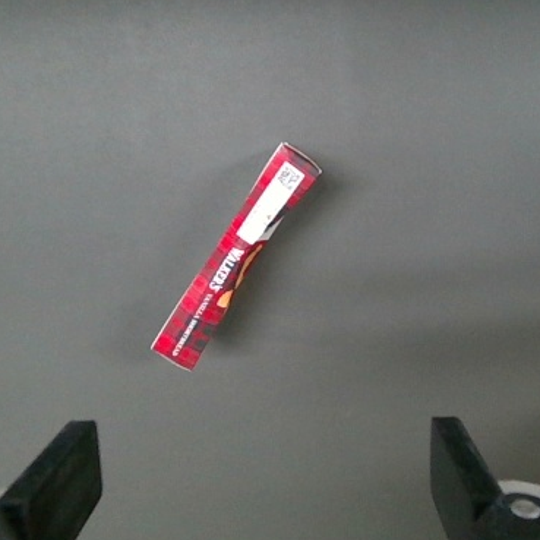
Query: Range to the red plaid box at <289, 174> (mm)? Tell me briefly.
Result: 481 millimetres.
